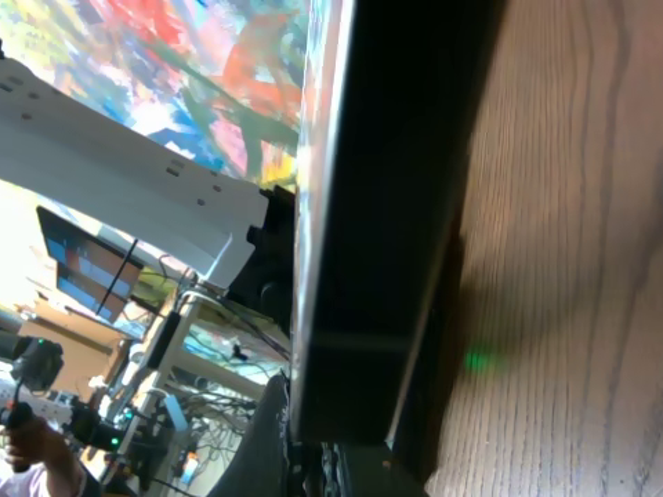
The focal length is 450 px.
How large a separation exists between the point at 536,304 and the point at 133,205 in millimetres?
260

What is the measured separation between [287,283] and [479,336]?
14.0 centimetres

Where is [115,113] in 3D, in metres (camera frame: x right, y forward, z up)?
(-0.569, 1.132, 0.355)

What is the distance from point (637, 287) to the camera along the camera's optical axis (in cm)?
24.5

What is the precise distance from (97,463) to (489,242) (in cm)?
140.9

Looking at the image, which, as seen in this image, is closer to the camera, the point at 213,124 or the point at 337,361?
the point at 337,361

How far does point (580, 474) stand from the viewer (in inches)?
8.82

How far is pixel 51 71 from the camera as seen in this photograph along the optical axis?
1.06 metres

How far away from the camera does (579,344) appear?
0.26 m

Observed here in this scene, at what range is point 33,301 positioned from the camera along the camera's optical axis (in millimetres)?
3073

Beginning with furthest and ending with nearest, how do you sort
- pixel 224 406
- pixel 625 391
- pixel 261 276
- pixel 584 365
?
1. pixel 224 406
2. pixel 261 276
3. pixel 584 365
4. pixel 625 391

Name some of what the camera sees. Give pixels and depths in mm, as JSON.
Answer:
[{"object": "phone", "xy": [390, 207], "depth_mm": 47}]

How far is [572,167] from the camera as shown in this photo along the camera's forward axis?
1.069 feet

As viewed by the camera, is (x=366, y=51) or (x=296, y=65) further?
(x=296, y=65)

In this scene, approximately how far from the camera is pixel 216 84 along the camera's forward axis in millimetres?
968

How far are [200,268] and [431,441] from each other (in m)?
0.20

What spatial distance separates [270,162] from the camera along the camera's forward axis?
3.734ft

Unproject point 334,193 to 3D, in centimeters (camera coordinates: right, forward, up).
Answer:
(0.0, 4.6, 0.6)
